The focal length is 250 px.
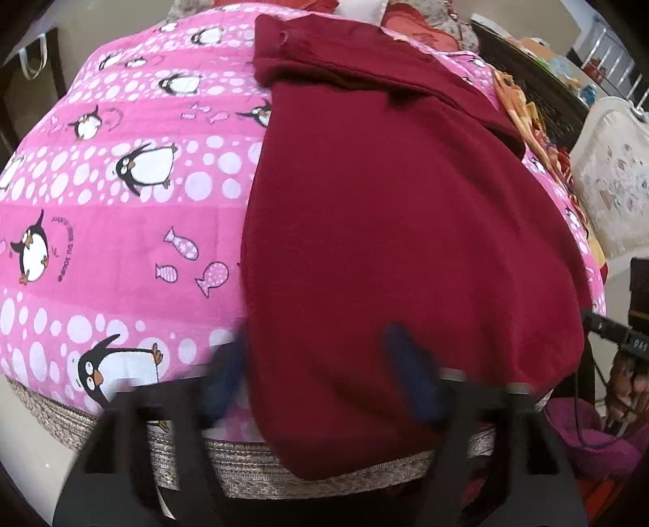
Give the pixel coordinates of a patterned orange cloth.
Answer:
(527,117)

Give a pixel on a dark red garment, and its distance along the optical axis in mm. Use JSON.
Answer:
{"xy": [397, 227], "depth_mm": 146}

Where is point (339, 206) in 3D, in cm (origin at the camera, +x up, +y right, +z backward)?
(3.5, 1.1, -14.5)

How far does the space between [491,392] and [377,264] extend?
8.8 cm

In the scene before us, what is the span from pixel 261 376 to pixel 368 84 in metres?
0.272

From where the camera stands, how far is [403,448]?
3.78 inches

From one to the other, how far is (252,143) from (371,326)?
15.1 centimetres

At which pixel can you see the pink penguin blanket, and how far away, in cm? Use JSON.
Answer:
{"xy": [121, 227], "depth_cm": 11.6}

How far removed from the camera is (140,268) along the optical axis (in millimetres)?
112

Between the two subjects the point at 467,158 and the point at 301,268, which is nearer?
the point at 301,268

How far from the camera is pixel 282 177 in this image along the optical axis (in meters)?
0.144

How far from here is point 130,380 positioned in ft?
0.276

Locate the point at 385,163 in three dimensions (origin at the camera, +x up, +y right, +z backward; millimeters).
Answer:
(75, 47, -169)

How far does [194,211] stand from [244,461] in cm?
14.0

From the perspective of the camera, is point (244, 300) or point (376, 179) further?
point (376, 179)

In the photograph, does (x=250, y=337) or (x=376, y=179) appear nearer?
(x=250, y=337)

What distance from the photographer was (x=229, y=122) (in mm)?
172

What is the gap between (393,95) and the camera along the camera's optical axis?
0.214 m

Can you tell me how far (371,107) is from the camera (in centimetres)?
20.0

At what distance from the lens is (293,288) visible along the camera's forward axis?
0.119 meters
